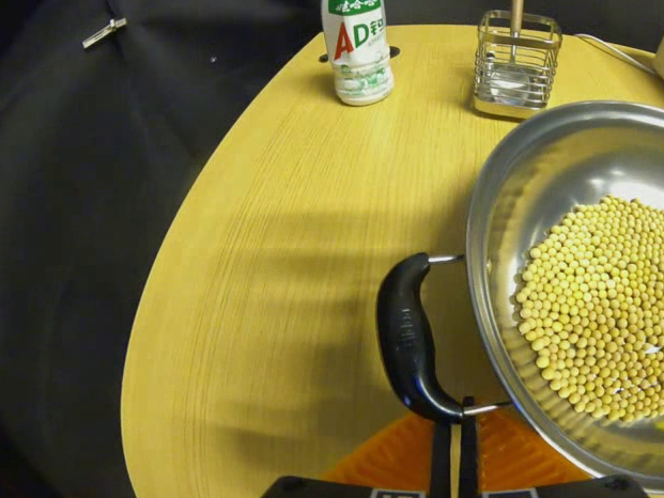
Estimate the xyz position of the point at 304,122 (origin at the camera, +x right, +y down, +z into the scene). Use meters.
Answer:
(-0.038, -0.148, 0.341)

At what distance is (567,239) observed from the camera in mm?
183

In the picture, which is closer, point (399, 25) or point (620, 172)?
point (620, 172)

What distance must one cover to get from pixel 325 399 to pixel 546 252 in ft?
0.559

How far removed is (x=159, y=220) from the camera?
2.279 ft

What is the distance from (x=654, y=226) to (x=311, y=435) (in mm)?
286

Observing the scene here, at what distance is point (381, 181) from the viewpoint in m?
0.266

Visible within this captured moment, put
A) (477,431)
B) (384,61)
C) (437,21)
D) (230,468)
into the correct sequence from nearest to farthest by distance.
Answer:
(477,431) < (230,468) < (384,61) < (437,21)

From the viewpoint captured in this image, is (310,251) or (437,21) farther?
(437,21)

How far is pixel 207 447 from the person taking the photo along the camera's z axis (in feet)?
0.584

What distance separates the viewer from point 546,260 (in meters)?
0.180

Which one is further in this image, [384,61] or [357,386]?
[384,61]

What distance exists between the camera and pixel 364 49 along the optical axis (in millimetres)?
274

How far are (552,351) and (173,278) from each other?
0.273m

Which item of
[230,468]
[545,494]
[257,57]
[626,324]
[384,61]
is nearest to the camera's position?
[545,494]

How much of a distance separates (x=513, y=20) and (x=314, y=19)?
1.435ft

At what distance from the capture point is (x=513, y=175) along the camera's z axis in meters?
0.170

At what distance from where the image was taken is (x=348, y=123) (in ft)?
1.063

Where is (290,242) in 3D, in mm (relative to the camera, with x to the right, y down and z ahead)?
(-31, -6, 251)

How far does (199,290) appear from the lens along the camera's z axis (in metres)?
0.246

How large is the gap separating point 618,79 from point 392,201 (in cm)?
41.1

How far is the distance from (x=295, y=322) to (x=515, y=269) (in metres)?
0.142

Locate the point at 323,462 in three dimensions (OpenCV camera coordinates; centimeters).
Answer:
(-1.7, 13.3, 16.0)
